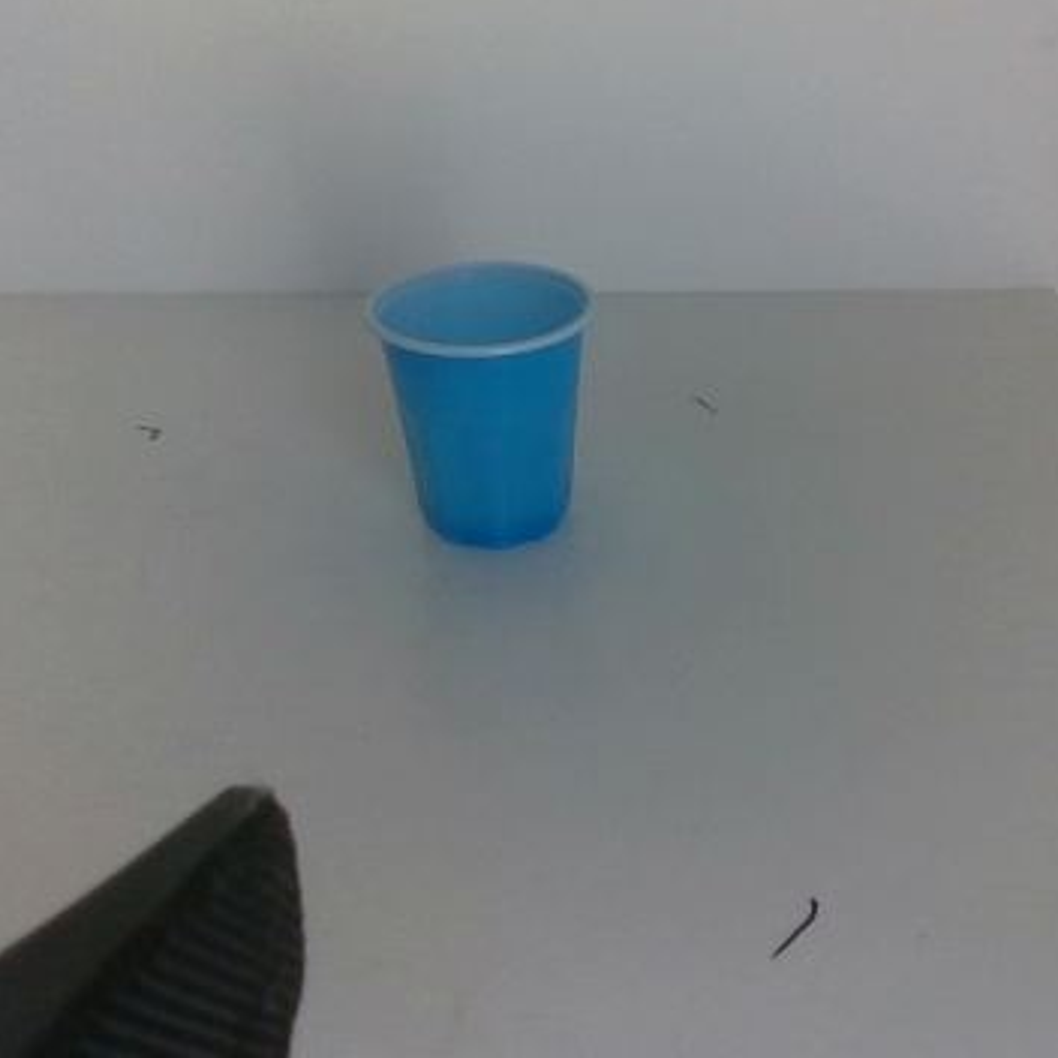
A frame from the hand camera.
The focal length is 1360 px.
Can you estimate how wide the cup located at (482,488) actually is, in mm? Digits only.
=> 56
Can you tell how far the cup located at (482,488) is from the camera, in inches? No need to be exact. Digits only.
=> 17
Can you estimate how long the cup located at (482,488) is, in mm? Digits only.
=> 94
